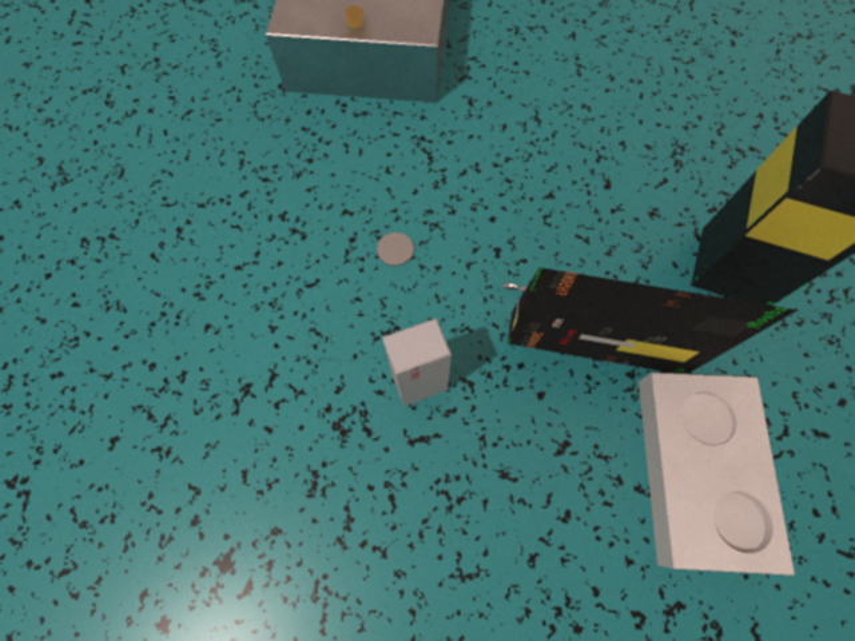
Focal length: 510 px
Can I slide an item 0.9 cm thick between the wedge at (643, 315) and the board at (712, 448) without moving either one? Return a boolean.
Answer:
False
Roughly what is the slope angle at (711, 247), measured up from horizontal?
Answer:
Around 90 deg
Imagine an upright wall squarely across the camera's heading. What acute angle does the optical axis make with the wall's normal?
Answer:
Around 69 deg
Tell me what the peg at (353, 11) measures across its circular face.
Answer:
Around 1.1 cm
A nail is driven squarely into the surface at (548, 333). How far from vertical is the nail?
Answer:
Around 90 deg
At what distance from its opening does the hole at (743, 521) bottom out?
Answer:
Around 0.6 cm
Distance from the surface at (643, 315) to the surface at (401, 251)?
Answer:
Around 14.7 cm
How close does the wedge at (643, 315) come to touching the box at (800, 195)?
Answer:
Around 3.5 cm
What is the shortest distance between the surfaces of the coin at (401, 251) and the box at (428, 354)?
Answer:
Around 6.4 cm
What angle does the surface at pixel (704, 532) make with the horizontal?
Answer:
Around 0 deg
